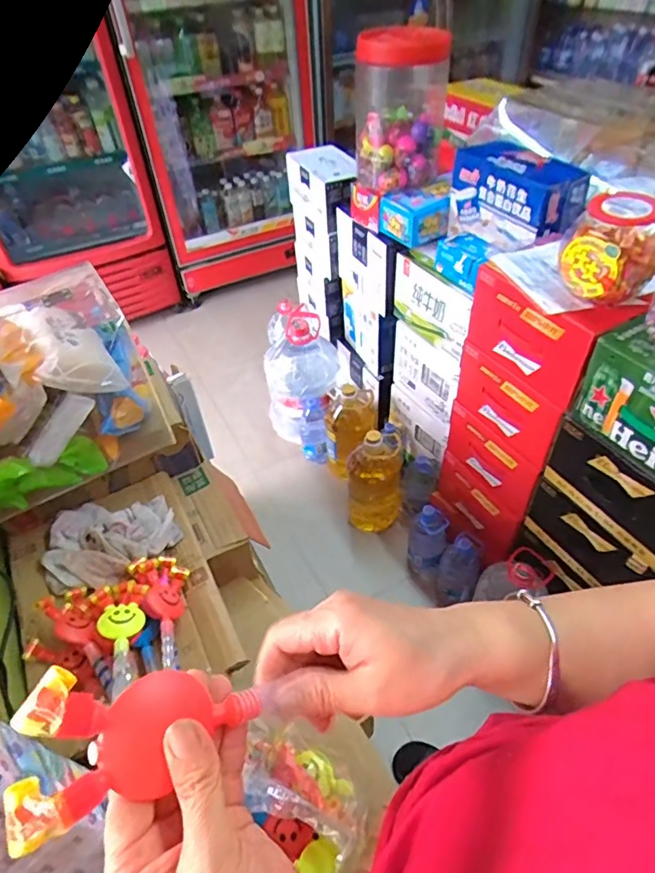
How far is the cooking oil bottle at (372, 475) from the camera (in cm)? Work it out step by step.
Endpoints: (375, 429), (375, 533)
Real span ~ 30.4 cm
Span in pixels = 533 - 429 = 104 px
Focal length ~ 520 px
Depth = focal length * real span / span in pixels = 520 * 30.4 / 104 = 152.0 cm
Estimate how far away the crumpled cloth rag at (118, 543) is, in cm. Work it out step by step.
Endpoints: (40, 565), (175, 519)
Real span ~ 21.8 cm
Span in pixels = sqrt((175 - 40)**2 + (565 - 519)**2) = 143 px
Depth = focal length * real span / span in pixels = 520 * 21.8 / 143 = 79.3 cm
